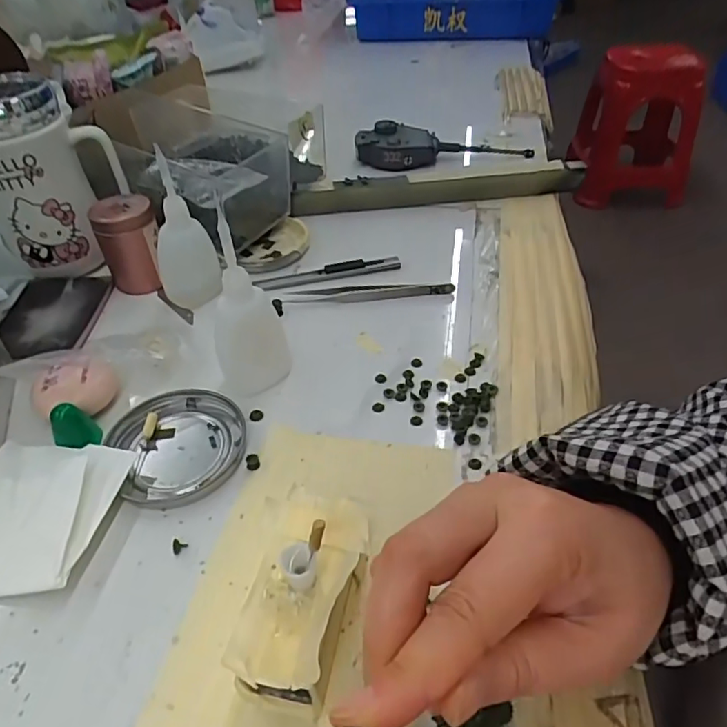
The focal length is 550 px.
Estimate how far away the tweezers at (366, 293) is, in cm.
41.9
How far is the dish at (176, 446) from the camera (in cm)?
31.8
